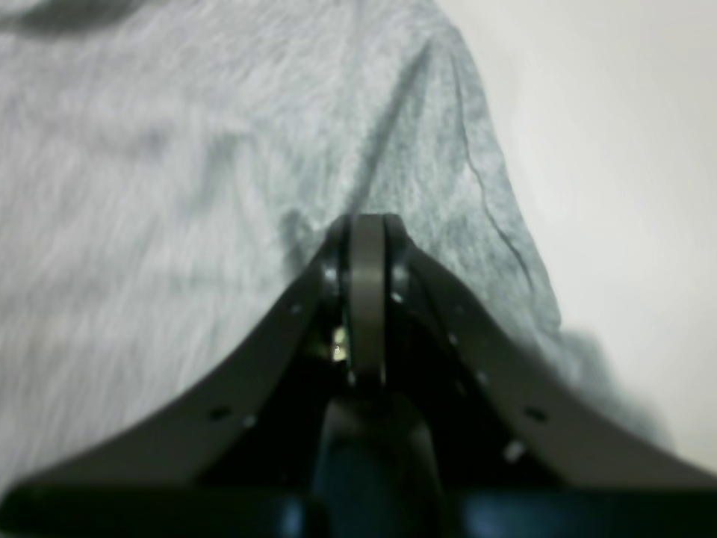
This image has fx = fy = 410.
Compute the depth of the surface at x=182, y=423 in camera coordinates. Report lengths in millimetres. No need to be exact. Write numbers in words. Fifty-nine millimetres
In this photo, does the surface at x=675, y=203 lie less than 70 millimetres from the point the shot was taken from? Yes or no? No
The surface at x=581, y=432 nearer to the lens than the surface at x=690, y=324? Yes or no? Yes
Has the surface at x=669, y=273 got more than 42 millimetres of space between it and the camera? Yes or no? Yes
